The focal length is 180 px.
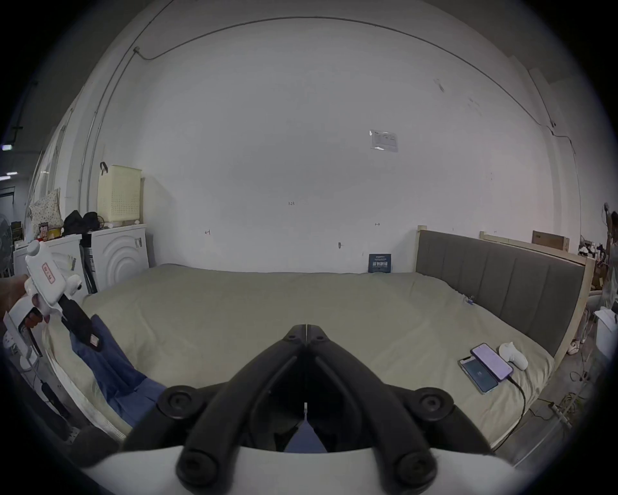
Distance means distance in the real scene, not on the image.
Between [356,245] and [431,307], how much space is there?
696mm

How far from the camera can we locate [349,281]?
3.394 feet

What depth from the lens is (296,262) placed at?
49.47 inches

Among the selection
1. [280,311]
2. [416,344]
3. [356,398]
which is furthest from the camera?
[280,311]

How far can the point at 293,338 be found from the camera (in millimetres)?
90

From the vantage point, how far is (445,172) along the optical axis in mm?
1144

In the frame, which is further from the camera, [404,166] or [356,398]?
[404,166]

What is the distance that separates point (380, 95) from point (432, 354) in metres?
1.67

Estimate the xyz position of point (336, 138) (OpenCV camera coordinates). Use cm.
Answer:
(19.2, -76.9, 112.7)

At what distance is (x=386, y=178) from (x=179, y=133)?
1.71 meters

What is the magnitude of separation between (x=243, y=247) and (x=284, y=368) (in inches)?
49.48

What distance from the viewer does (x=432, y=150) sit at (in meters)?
1.12

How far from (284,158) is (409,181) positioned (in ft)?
3.04

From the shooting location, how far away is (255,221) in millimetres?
1216

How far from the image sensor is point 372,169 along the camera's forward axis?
116.0 cm

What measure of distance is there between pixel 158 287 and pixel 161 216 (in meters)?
0.79

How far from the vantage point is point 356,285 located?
3.159 ft

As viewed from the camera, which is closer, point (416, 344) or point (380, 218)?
point (416, 344)

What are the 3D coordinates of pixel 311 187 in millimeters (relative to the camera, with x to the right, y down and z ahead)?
(18, -408, 1185)

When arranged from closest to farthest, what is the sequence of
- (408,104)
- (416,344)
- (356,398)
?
(356,398), (416,344), (408,104)

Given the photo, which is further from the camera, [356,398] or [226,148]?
[226,148]

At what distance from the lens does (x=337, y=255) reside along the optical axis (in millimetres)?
1253

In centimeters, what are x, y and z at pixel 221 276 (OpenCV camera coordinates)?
(-54.6, 17.6, 104.7)
